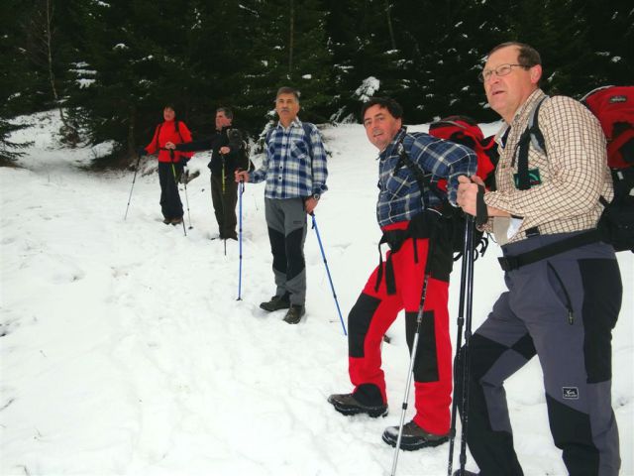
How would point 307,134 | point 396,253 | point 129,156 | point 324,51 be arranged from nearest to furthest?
point 396,253, point 307,134, point 324,51, point 129,156

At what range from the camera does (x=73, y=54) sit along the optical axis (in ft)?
61.3

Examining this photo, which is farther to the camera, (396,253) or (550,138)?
(396,253)

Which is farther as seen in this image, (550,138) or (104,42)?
(104,42)

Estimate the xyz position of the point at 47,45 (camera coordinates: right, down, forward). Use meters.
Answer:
(-15.36, -10.96, 23.48)

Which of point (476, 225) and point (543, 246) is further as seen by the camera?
point (476, 225)

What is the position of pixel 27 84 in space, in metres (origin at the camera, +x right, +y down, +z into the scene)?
(-10.55, -5.57, 15.02)

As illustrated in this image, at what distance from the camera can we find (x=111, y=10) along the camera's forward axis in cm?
1628

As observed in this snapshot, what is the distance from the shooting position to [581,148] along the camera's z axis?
1805mm

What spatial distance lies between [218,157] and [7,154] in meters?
12.2

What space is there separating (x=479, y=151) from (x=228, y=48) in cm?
1554

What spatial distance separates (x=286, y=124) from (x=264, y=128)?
35.6ft

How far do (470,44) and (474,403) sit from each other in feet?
64.0

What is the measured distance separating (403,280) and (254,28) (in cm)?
1705

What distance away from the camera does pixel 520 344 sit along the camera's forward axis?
92.7 inches

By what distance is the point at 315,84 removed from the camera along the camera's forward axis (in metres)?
14.8

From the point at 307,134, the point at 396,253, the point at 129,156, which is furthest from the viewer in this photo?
the point at 129,156

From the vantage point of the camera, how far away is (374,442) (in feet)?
10.2

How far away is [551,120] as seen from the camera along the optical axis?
75.3 inches

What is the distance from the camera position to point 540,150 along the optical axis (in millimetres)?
1991

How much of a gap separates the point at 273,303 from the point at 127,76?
14.0 meters

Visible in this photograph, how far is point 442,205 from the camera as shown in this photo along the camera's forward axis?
3002 mm

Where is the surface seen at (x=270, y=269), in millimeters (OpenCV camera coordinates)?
(-807, 547, 7234)
